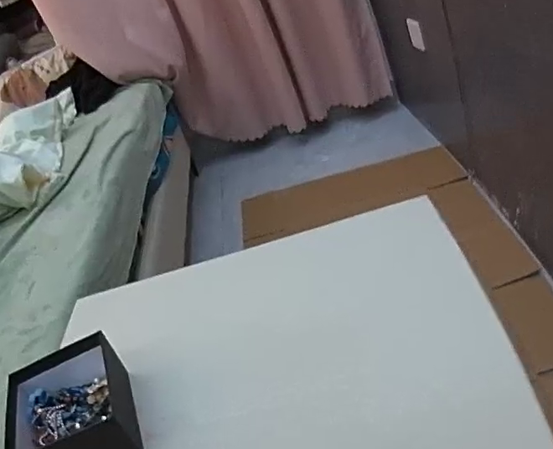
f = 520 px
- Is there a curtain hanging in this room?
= Yes, a pink curtain hangs at the far side of the room.
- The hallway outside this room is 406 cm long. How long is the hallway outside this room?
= 406 cm.
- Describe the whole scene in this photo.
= A white tabletop fills the foreground, with an open black box of small blue and metallic-looking items at its lower left. A bed with pale green bedding is on the left, and a pink curtain hangs at the back. Flat brown pieces that look like cardboard lie on the grey floor beside a dark wall or panel.
- Identify whichever of the table @ (307, 371) and point (120, 87) lies farther from the camera.
= point (120, 87)
- Does the camera see point (0, 66) from a shorter distance than point (200, 186)?
= nope
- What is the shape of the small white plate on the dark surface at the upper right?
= It is a rectangle.
- What distance separates point (27, 8) from the camera? Use meters.
= 2.62
